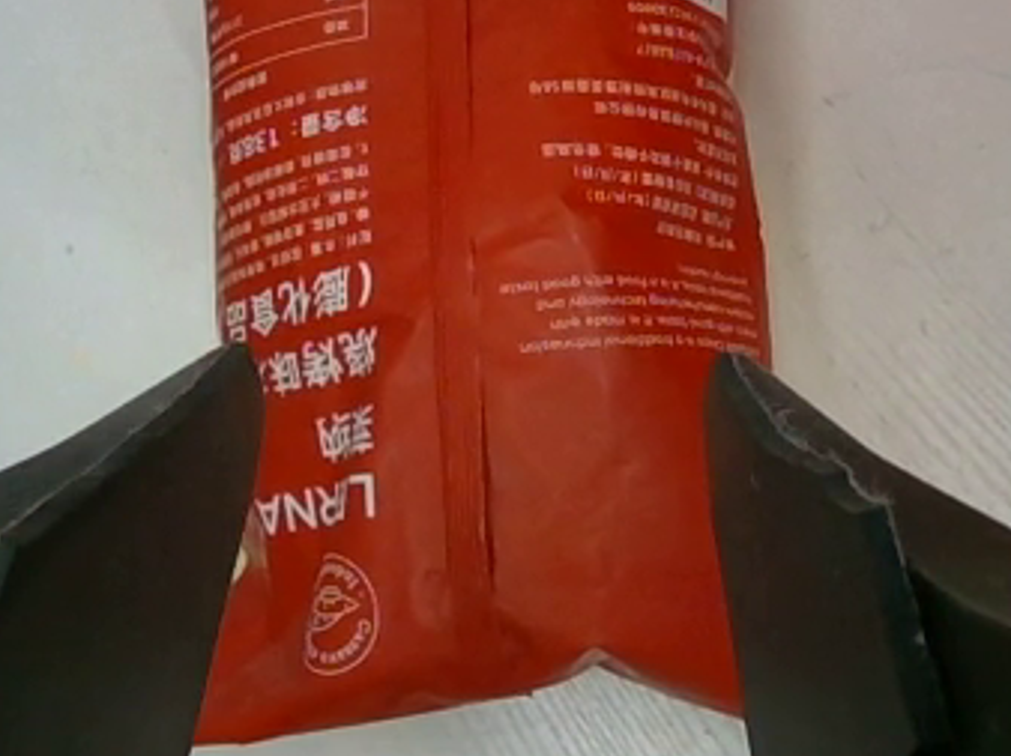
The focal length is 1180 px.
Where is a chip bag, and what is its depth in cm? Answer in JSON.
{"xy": [492, 240], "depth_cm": 26.6}
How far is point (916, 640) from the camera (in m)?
0.072
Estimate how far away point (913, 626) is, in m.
0.073
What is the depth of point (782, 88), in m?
0.350
